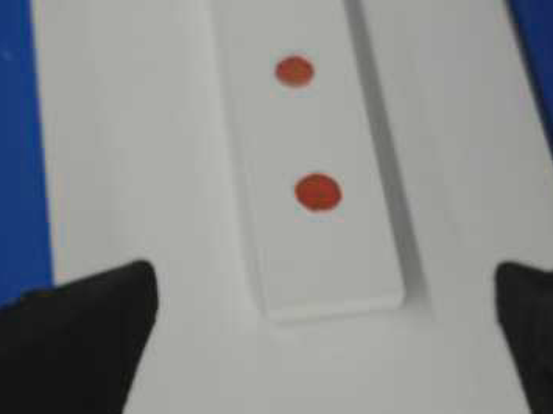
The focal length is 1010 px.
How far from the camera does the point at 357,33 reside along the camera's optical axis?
18.35 inches

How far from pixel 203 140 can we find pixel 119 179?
0.040 metres

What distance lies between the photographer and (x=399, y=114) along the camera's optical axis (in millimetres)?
445

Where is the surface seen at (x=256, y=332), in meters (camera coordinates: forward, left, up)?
(0.401, 0.008, -0.050)

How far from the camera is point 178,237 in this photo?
1.378 ft

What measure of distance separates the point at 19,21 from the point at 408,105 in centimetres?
18.1

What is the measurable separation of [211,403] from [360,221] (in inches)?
3.73

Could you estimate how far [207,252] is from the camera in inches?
16.40

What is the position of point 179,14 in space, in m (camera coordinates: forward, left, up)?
(0.472, 0.044, 0.088)

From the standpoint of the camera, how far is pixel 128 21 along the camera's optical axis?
470mm

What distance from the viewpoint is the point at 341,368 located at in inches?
15.49

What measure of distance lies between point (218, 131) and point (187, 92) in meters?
0.025

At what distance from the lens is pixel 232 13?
1.518ft

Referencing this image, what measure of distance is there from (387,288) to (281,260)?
44 mm

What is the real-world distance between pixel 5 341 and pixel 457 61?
1.238 feet

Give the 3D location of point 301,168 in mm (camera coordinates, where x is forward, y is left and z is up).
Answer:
(425, -10, 16)

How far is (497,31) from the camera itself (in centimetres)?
46.6

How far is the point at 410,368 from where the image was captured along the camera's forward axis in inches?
15.45
